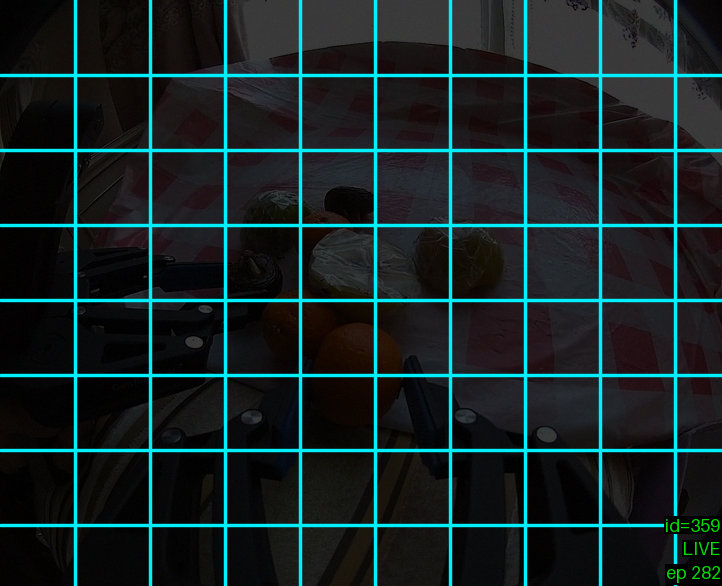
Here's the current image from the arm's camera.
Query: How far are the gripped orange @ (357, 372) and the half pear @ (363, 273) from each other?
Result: Close to 6.2 cm.
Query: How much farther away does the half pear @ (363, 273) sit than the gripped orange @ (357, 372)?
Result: 4.8 cm, approximately.
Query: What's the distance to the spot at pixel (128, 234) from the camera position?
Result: Close to 22.6 cm.
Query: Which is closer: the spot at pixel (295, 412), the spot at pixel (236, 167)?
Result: The spot at pixel (295, 412) is closest.
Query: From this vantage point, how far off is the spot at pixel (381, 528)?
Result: The depth is 7.7 cm.
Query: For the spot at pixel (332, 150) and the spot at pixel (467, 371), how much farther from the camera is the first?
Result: That's about 21.0 cm.
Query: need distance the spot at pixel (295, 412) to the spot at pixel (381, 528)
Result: The distance is about 5.7 cm.
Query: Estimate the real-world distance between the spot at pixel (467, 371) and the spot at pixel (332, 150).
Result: About 33.5 cm.
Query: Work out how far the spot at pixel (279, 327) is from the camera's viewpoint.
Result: Roughly 12.8 cm.
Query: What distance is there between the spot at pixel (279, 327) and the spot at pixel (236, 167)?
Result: The distance is about 33.1 cm.
